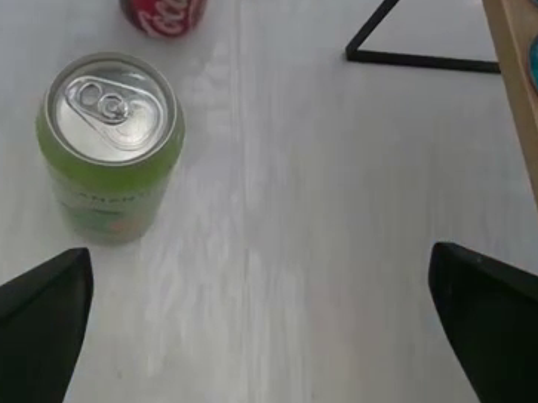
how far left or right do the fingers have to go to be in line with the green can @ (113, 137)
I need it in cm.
left by 5.5 cm
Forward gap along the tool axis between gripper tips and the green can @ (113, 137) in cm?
10.6 cm
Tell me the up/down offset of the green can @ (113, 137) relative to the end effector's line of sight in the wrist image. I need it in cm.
up by 0.7 cm
